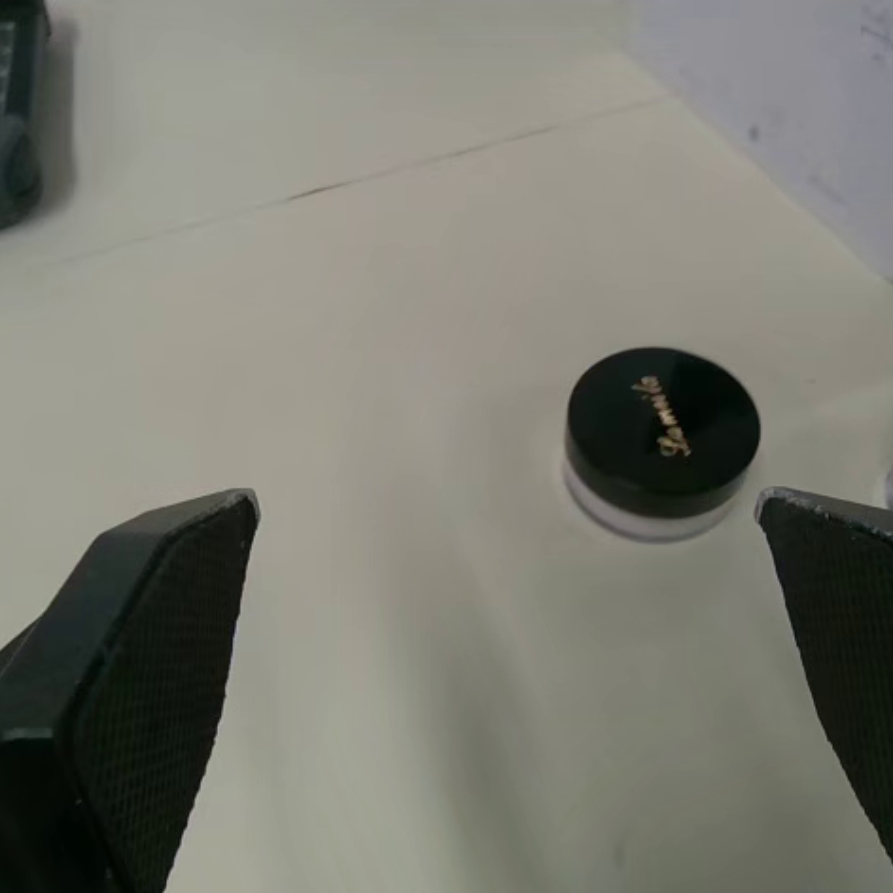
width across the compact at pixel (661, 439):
51 millimeters
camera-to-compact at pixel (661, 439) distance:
205 millimeters
